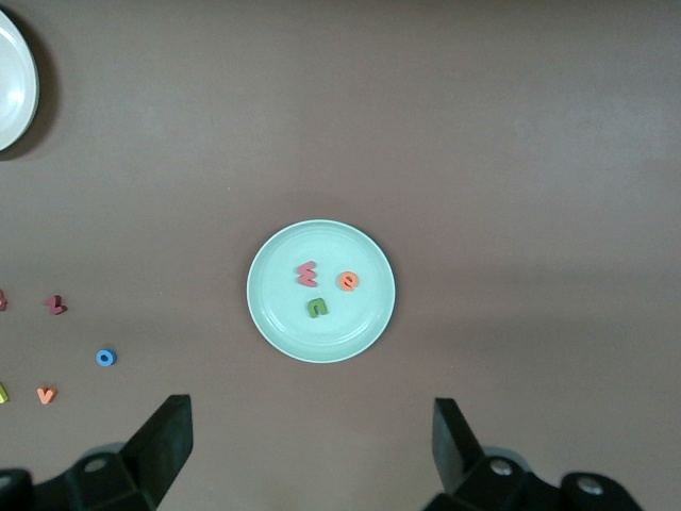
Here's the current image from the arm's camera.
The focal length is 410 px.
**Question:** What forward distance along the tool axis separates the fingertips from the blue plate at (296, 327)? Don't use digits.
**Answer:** four hundred thirteen millimetres

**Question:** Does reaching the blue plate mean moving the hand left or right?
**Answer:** left

